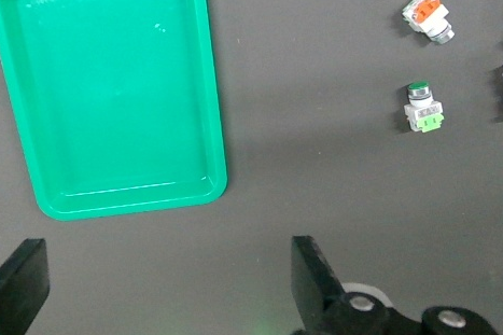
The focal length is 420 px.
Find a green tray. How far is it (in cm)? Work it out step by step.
Location: (106, 53)
Endpoints: (11, 101), (214, 74)
Apparent span = √((214 - 11)² + (101 - 74)²) = 205 px
Physical span ≈ 26.1 cm
Depth = focal length × physical span / apparent span = 420 × 26.1 / 205 = 53.5 cm
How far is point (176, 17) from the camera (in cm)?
53.6
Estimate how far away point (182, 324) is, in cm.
65.8
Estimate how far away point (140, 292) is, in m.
0.64
